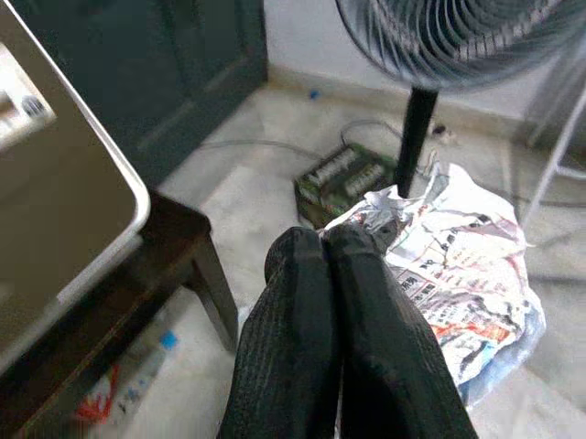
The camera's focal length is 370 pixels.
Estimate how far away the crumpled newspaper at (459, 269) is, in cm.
11.7
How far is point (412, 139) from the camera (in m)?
0.607
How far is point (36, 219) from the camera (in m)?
0.272
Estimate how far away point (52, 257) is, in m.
0.287
